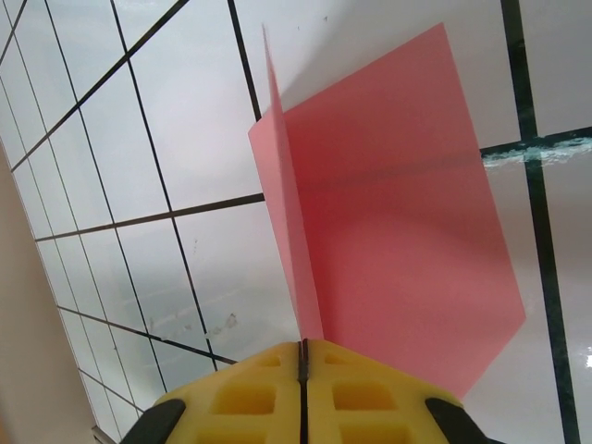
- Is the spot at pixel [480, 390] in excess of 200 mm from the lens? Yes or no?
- no
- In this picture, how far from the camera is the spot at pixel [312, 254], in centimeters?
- Roughly 16.1 cm.
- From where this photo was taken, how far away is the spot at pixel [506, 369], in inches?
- I'd say 4.6 in.
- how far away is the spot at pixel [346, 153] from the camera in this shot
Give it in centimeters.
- 13.6 cm or so.
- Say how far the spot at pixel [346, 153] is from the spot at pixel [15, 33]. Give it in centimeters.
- Around 38.7 cm.
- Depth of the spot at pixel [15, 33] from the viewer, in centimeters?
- Looks like 34.5 cm.
